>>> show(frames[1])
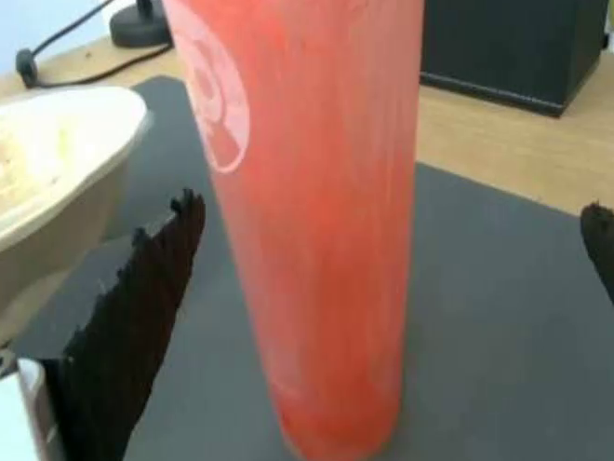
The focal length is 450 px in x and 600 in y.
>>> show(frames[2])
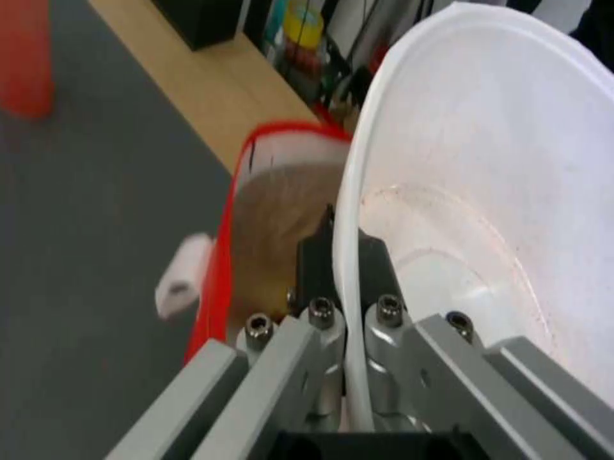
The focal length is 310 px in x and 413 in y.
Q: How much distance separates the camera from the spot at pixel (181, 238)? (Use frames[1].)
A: 0.12 m
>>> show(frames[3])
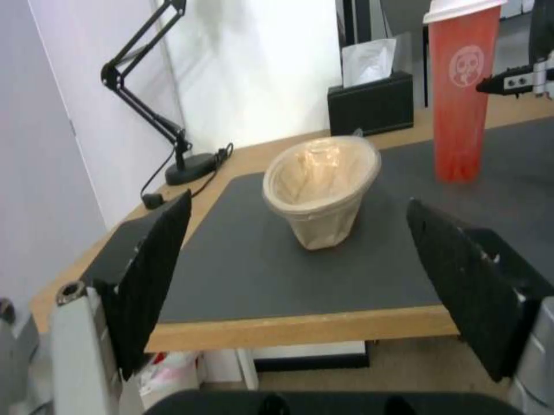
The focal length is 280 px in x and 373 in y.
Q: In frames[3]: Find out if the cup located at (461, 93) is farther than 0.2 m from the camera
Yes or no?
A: Yes
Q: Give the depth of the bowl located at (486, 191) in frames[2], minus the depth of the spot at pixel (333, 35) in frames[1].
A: 0.11 m
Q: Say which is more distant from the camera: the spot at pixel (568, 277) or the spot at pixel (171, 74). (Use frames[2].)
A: The spot at pixel (171, 74)
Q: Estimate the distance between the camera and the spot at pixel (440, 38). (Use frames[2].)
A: 0.15 m
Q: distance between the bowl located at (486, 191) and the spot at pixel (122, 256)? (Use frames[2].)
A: 0.40 m
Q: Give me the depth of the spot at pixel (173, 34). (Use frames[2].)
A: 0.61 m
